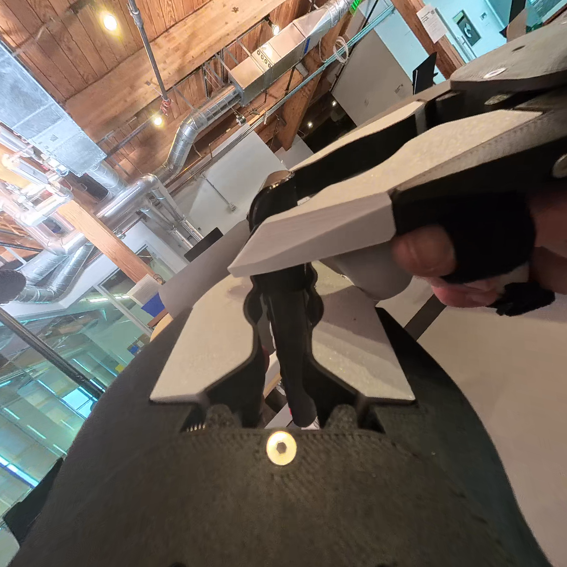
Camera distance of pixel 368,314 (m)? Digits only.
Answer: 0.089
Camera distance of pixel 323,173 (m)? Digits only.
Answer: 0.121
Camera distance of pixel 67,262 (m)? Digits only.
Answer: 2.957
